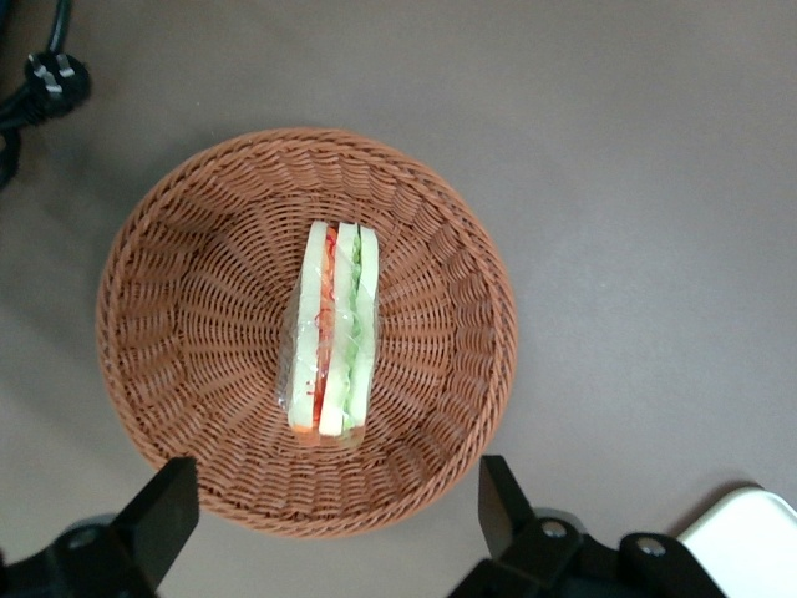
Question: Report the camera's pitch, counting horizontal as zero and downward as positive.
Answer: 82 degrees

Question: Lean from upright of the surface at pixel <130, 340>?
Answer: 29 degrees

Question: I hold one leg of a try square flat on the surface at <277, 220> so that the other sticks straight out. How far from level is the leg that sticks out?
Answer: 77 degrees

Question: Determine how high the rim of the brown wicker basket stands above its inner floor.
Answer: 5 cm

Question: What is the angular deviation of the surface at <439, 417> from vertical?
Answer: 31 degrees

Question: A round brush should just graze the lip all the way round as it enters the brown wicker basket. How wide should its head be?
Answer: 27 cm

